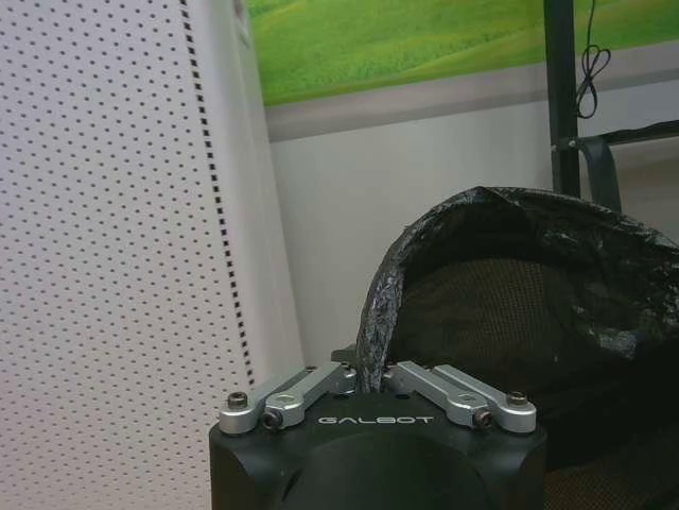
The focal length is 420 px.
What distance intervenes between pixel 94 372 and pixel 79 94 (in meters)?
0.365

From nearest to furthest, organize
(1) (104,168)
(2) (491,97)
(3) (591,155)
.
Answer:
(1) (104,168) < (3) (591,155) < (2) (491,97)

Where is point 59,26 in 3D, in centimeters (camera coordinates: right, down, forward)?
(-33.6, -28.1, 49.4)

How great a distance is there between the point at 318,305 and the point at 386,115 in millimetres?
506

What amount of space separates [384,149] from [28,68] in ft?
2.323

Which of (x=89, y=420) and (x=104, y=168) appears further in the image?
(x=89, y=420)

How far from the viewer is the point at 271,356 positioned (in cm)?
59.4

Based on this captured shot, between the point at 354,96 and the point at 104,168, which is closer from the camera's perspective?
the point at 104,168

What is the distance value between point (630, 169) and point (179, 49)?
40.01 inches

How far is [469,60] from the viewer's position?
967mm

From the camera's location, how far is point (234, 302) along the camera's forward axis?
1.812ft

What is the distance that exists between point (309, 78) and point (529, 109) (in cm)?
52.9

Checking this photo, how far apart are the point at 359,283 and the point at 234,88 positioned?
2.027 ft

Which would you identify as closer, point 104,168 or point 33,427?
point 104,168

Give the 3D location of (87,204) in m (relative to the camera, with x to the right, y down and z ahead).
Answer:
(-0.326, -0.073, 0.531)

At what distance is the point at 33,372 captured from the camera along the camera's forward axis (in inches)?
22.65

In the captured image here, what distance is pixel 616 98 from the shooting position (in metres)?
0.965

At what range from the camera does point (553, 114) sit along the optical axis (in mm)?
860

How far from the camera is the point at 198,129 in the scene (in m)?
0.511

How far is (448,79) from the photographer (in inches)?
38.50

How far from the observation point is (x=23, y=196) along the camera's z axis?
0.532m

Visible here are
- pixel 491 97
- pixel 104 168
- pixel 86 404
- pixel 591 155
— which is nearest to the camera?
pixel 104 168

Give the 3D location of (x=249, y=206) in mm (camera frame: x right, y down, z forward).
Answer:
(-126, -76, 577)
